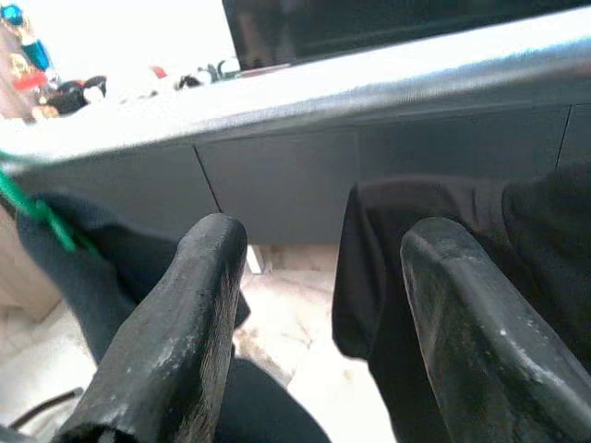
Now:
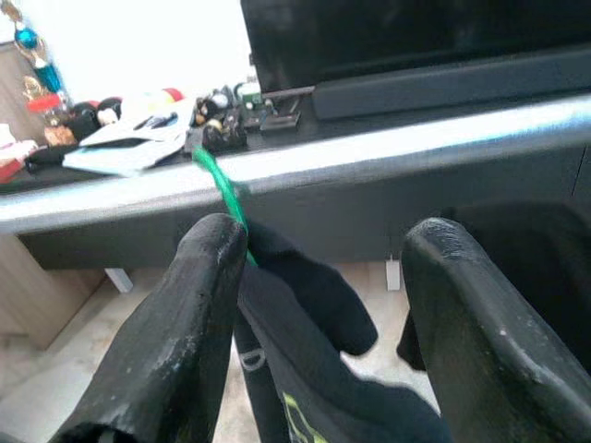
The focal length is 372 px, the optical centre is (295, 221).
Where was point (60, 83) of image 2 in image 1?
[49, 61]
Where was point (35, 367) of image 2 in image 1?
[29, 339]
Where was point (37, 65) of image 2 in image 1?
[24, 42]
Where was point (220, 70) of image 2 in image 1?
[206, 50]
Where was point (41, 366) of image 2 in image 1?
[34, 339]
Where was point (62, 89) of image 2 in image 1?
[50, 67]
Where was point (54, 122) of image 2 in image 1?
[42, 100]
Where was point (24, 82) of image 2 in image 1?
[11, 59]
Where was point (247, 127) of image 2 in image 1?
hidden
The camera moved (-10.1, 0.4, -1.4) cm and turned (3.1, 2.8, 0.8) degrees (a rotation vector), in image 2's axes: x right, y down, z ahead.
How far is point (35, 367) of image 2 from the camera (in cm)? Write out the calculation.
Match in image 1: (29, 339)
Lens distortion: small
With the camera's turn undone = (29, 339) rotated by (-3.1, -2.8, -0.8) degrees = (-3, 371)
Shift in x = -3 − 35 = -38 px
Pixels from centre = -3 − 295 = -298 px
Depth = (focal length × move right − pixels from centre × move ahead) / shift = (372 × (-10.1) − (-298) × (-1.4)) / (-38) = (-3757.2 − 417.2) / (-38) = -4174.4 / (-38) = 109.9 cm
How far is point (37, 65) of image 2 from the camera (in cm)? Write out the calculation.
Match in image 1: (24, 42)
Lens distortion: small
With the camera's turn undone = (24, 42) rotated by (-3.1, -2.8, -0.8) degrees = (0, 64)
Shift in x = 0 − 37 = -37 px
Pixels from centre = 0 − 295 = -295 px
Depth = (focal length × move right − pixels from centre × move ahead) / shift = (372 × (-10.1) − (-295) × (-1.4)) / (-37) = (-3757.2 − 413) / (-37) = -4170.2 / (-37) = 112.7 cm
